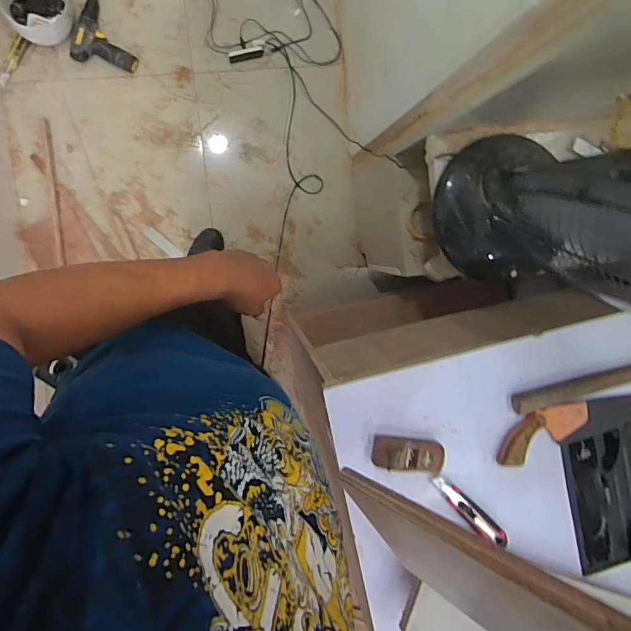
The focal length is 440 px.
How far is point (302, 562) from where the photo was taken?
0.297m

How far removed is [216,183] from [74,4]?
2.185ft

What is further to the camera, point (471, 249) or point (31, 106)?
point (31, 106)

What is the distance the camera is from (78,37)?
1197mm

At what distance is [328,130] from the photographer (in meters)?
1.405

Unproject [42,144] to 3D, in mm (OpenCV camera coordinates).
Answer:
(-845, -529, 1280)

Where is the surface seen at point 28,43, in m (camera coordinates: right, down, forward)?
(-0.862, -0.814, 1.210)

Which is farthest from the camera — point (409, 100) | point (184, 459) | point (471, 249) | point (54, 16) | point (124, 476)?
point (54, 16)

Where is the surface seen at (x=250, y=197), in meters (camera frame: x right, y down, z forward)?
(-0.221, -0.406, 1.449)

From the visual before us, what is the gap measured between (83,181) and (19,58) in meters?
0.401

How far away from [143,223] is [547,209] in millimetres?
1140

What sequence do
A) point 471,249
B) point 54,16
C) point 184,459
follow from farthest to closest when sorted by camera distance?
point 54,16
point 471,249
point 184,459

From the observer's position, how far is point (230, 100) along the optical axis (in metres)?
1.366

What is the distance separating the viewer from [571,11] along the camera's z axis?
1.508ft

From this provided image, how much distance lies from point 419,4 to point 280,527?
1.008m

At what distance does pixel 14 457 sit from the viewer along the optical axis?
0.168m

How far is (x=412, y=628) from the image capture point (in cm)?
70.9

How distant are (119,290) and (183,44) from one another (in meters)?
1.239

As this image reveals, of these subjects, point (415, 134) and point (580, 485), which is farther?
point (415, 134)

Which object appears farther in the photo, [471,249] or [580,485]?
[471,249]

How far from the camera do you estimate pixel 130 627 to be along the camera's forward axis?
14.8 cm

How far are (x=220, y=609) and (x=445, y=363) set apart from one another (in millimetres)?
598

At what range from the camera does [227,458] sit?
0.882 ft
